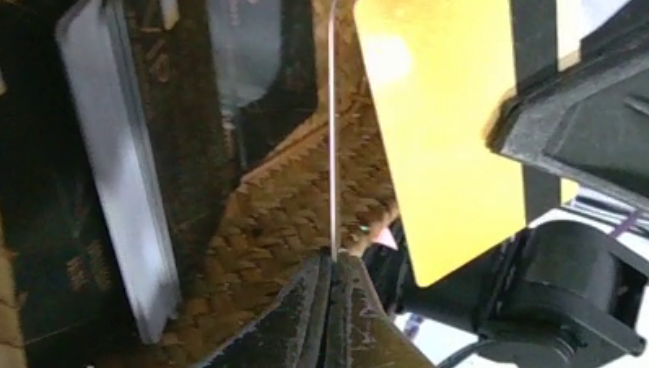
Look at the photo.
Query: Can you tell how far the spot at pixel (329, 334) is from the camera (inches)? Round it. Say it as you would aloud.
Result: Four inches
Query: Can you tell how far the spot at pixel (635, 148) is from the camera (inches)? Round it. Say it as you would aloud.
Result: Seven inches
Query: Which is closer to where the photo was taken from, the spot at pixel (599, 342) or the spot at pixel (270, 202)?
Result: The spot at pixel (270, 202)
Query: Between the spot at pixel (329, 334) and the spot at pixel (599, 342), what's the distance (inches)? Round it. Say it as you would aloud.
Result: Thirteen inches
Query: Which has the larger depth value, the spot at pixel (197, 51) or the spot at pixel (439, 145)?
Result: The spot at pixel (197, 51)
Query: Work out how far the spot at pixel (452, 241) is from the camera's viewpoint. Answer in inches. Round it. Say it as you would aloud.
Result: Seven inches
